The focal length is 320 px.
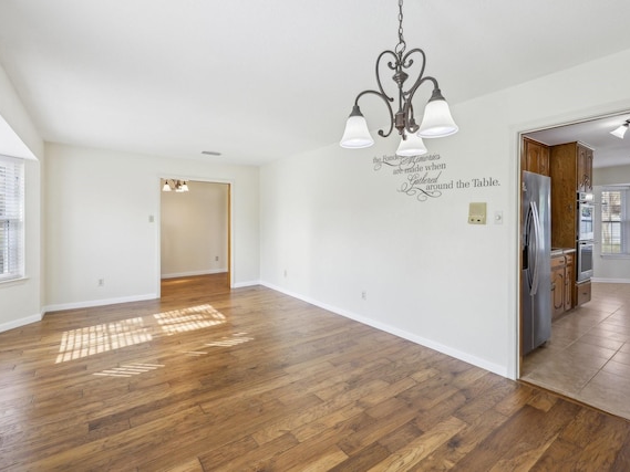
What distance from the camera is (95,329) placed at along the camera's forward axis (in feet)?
13.5

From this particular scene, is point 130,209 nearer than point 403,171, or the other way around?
point 403,171

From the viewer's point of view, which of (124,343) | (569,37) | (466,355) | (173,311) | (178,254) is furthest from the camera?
(178,254)

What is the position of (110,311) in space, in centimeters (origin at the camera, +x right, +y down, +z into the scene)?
(-309, 114, 497)

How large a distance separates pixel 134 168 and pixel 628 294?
357 inches

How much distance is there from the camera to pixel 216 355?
3.32 m

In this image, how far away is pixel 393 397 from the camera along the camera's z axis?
2.48 m

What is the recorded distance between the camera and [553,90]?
246 cm

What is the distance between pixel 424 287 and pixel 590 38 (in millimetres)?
2428

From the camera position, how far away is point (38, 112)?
11.6 ft

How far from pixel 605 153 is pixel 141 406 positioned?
7.46 metres

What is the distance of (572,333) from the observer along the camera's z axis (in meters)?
3.82

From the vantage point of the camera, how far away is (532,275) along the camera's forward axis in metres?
3.05

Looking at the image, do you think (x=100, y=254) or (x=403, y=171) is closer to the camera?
(x=403, y=171)

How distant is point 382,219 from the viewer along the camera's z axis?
3.98 metres

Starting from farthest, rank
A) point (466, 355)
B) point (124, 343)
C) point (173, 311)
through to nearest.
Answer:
point (173, 311) > point (124, 343) > point (466, 355)

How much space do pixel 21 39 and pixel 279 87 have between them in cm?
172

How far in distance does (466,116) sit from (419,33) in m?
1.36

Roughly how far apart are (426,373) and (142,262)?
4917 mm

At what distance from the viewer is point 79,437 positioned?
208cm

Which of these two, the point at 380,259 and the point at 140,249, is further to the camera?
the point at 140,249

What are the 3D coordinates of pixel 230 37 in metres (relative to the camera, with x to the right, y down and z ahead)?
(-0.53, -1.26, 2.05)

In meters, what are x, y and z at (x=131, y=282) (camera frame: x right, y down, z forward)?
(-3.11, 0.79, 5.56)
